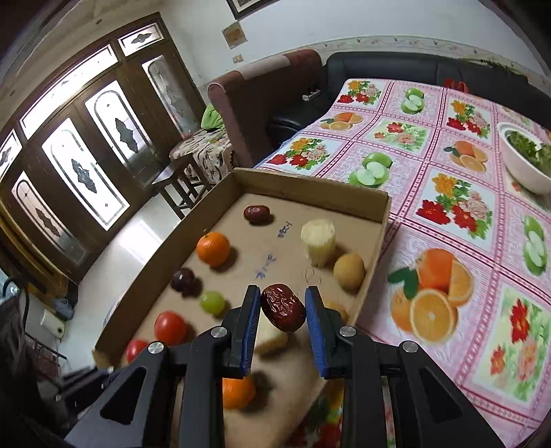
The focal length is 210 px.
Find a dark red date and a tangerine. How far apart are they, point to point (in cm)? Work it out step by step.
Dark red date: pixel (284, 310), depth ≈ 11.5 cm
Tangerine: pixel (213, 246), depth ≈ 20.2 cm
Difference across the image ≈ 7.6 cm
Depth difference = 20.2 - 11.5 = 8.7 cm
Total distance = √(difference across the image² + depth difference²) = √(7.6² + 8.7²) = 11.6 cm
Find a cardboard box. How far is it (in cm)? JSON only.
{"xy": [268, 254], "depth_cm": 21.1}
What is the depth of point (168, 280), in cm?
22.6
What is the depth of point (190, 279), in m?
0.197
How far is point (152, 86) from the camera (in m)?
1.924
